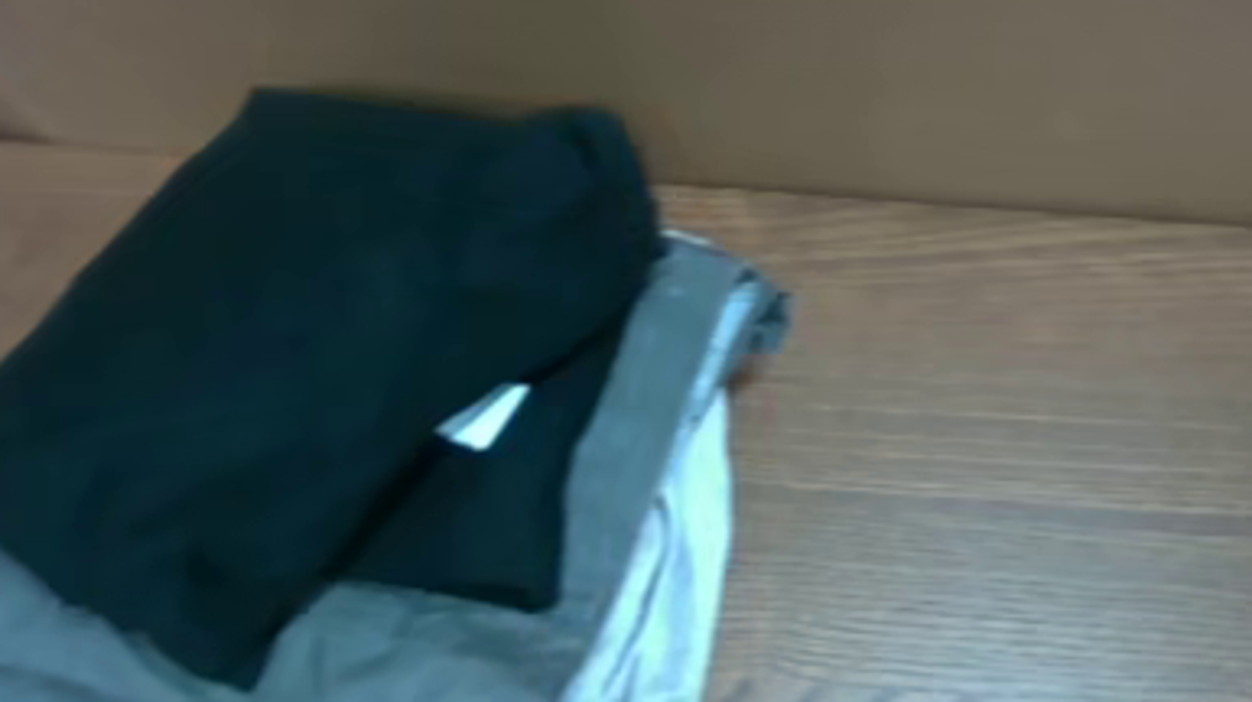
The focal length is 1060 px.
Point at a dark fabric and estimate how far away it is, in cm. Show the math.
Location: (382, 261)
Edges: (70, 291), (570, 445)
Span in pixels = sqrt((570 - 70)^2 + (445 - 291)^2) = 523 px
True span: about 17.8 cm
Distance from the camera = focal length * true span / span in pixels = 1060 * 17.8 / 523 = 36.1 cm
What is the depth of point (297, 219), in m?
0.367
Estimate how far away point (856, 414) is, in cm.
50.4
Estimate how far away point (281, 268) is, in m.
0.356
